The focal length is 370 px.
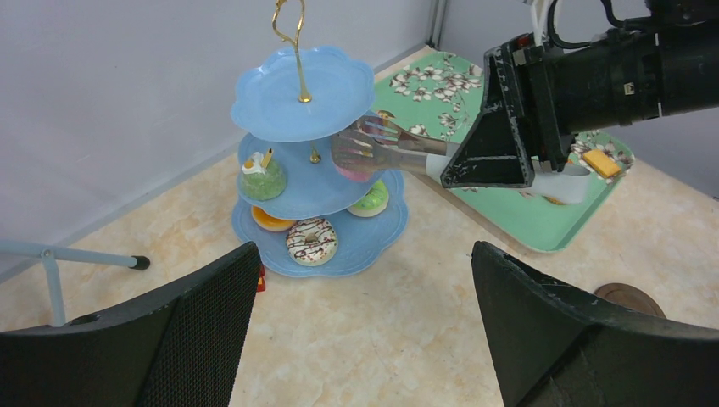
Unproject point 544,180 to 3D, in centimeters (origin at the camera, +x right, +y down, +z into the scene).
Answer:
(13.7, -1.8, 27.9)

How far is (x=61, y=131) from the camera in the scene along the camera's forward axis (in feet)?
1.528

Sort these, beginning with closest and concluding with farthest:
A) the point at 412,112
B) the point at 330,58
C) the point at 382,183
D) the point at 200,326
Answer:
the point at 200,326 < the point at 330,58 < the point at 382,183 < the point at 412,112

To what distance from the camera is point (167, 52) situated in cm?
49.8

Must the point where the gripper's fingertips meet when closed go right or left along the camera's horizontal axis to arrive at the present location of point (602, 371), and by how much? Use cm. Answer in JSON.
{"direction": "right", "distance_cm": 4.4}

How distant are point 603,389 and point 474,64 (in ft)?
2.620

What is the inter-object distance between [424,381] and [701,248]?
461 millimetres

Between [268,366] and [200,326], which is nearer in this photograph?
[200,326]

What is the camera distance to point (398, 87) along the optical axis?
2.431 feet

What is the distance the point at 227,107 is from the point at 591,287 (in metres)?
0.615

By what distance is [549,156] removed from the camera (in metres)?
0.255

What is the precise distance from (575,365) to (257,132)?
1.119 feet

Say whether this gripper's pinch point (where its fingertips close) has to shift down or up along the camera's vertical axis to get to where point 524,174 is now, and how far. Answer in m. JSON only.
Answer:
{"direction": "up", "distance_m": 0.040}

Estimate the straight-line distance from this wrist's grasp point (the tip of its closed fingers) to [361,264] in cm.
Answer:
34.9

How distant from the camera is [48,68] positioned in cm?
42.0

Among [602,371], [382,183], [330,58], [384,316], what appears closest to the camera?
[602,371]

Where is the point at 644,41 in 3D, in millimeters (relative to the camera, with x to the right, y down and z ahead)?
(164, -95, 213)

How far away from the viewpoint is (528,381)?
9.7 cm

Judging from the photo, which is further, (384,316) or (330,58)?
(384,316)

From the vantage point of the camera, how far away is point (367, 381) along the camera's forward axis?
418mm

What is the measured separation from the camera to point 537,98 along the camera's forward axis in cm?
24.2

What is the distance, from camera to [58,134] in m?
0.465

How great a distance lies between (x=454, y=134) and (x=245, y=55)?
1.242 ft

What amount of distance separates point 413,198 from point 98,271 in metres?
0.458

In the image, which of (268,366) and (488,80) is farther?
(268,366)

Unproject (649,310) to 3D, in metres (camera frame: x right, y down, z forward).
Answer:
(0.365, 0.138, 0.466)

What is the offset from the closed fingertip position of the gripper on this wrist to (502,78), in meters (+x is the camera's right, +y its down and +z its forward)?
(0.090, -0.102, 0.092)
